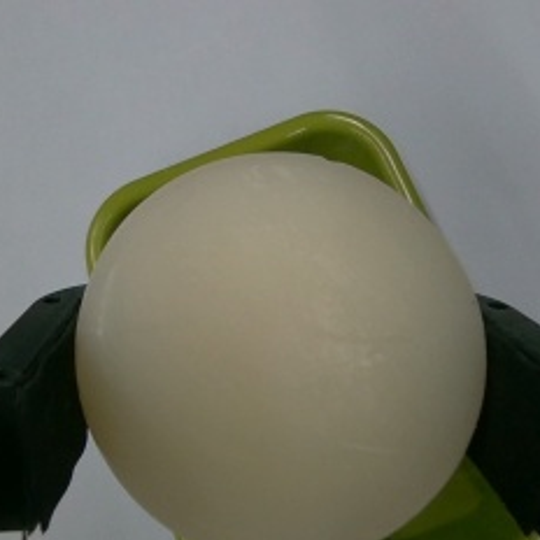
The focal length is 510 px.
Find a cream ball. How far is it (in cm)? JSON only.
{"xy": [280, 331], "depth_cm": 7.0}
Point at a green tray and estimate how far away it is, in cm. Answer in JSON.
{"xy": [464, 529], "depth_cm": 13.1}
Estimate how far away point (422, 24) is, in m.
0.187
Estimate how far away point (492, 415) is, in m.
0.078
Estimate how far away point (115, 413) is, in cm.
7.5
